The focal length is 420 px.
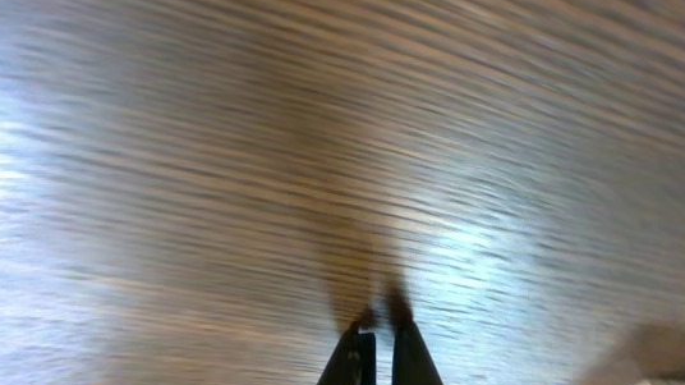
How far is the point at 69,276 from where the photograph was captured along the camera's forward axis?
83mm

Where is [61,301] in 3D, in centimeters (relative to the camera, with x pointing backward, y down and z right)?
(-8.6, 2.2, -5.7)

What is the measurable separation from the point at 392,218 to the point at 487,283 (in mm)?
28

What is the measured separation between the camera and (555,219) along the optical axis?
0.254 feet

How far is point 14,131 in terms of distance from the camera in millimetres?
66

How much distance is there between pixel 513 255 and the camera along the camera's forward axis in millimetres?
82

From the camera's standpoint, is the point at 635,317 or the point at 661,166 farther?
the point at 635,317

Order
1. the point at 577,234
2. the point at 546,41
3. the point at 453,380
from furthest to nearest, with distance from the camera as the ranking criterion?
1. the point at 453,380
2. the point at 577,234
3. the point at 546,41

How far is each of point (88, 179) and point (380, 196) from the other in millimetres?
49

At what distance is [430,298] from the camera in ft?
0.291

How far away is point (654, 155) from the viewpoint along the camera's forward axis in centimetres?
7.0

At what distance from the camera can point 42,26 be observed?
2.27 inches

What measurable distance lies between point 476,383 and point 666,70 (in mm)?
85

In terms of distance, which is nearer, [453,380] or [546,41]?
[546,41]

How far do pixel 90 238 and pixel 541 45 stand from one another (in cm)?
8.3

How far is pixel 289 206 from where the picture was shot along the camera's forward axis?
0.244 ft

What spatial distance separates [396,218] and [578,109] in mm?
35

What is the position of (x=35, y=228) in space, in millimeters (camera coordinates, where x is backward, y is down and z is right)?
(-76, 6, -54)

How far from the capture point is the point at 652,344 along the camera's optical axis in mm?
101

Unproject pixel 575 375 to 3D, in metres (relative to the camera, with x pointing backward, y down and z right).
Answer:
(-0.107, 0.050, 0.064)

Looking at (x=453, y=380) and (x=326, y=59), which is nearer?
(x=326, y=59)

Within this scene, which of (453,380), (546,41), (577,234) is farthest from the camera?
(453,380)
